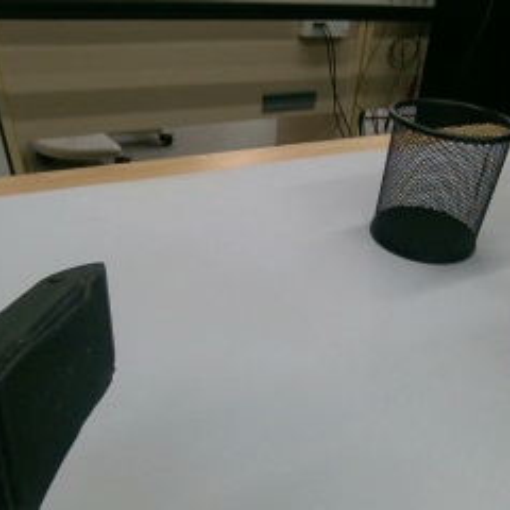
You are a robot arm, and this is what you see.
If this photo were cropped to just its left half, would most of the cup survive the crop? -> no
Which side of the image, right or left, is farther from the cup? -> left
